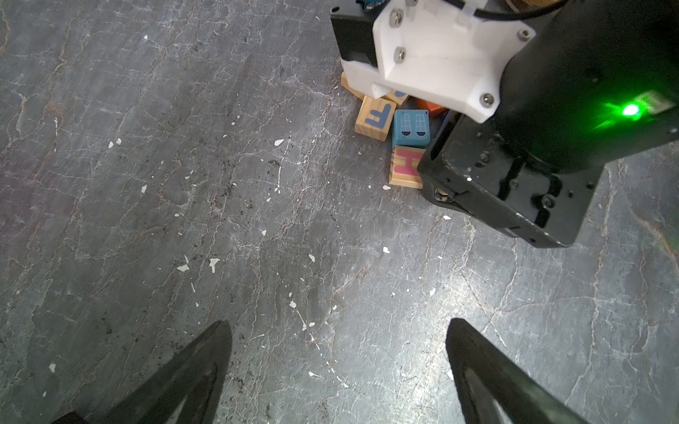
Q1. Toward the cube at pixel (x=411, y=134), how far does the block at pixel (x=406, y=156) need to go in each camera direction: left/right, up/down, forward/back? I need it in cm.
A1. right: 0.4, then up: 1.7, then back: 0.0

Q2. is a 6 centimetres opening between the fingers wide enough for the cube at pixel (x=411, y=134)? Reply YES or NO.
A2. YES

